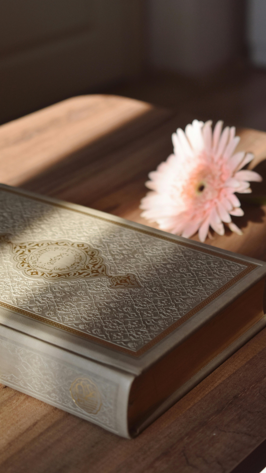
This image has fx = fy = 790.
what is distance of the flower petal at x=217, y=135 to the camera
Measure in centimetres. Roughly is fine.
61
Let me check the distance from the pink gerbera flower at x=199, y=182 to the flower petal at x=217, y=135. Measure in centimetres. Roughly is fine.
4
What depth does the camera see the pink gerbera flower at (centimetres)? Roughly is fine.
61
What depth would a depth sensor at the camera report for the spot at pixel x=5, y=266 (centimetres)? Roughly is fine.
53
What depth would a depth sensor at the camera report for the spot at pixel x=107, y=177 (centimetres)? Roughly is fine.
73
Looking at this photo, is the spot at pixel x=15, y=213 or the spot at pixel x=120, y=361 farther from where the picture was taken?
spot at pixel x=15, y=213
